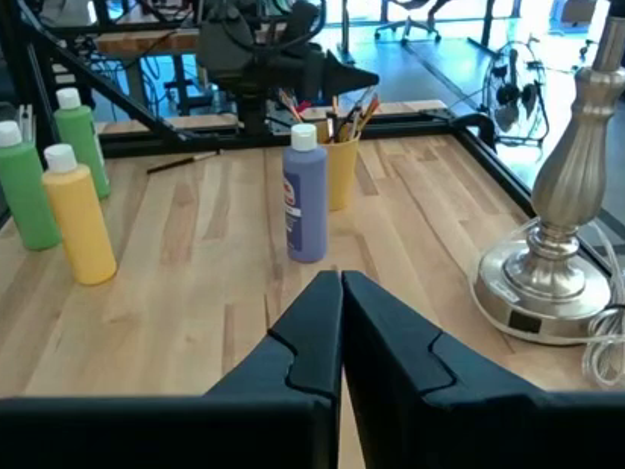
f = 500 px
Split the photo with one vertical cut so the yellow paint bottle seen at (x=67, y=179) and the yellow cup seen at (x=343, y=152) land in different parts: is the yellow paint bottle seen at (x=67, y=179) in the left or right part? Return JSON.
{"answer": "left"}
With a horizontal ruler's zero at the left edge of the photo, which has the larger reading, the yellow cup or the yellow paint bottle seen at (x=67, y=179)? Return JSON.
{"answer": "the yellow cup"}
